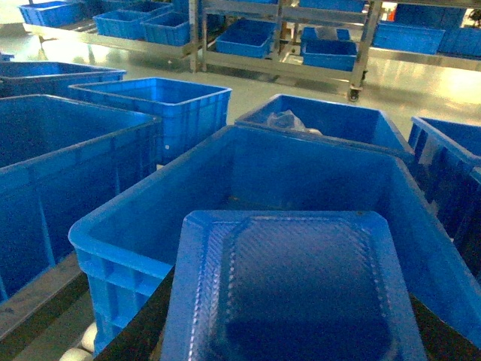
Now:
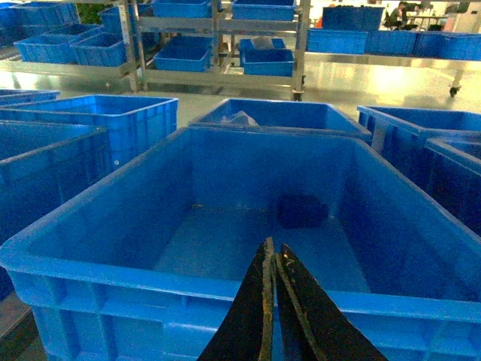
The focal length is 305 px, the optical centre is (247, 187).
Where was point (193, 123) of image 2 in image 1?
[239, 122]
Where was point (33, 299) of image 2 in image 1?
[89, 270]
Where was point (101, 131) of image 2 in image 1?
[157, 121]
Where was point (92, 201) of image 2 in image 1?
[141, 194]
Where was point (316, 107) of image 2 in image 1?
[368, 113]
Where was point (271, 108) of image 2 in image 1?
[321, 109]
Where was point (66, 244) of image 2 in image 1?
[117, 229]
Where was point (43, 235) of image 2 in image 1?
[102, 221]
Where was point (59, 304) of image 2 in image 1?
[107, 278]
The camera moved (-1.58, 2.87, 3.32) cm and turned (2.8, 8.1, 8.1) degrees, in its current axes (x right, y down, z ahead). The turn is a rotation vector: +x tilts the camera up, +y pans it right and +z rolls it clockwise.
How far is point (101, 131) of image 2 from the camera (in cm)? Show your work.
Match in image 1: (157, 121)
Lens distortion: small
Corrected for the turn = (157, 121) rotated by (-2.8, -8.1, -8.1) degrees = (101, 150)
Parallax in y = 150 - 131 = 19 px
Pixels from centre = 150 - 187 = -37 px
Depth = (focal length * move down - pixels from centre * move ahead) / parallax = (305 * 2.87 - (-37) * 3.32) / 19 = (875.35 - (-122.84)) / 19 = 998.19 / 19 = 52.5 cm
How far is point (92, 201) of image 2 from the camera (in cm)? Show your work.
Match in image 1: (141, 194)
Lens distortion: small
Corrected for the turn = (141, 194) rotated by (-2.8, -8.1, -8.1) degrees = (93, 229)
Parallax in y = 229 - 201 = 28 px
Pixels from centre = 229 - 187 = 42 px
Depth = (focal length * move down - pixels from centre * move ahead) / parallax = (305 * 2.87 - 42 * 3.32) / 28 = (875.35 - 139.44) / 28 = 735.91 / 28 = 26.3 cm
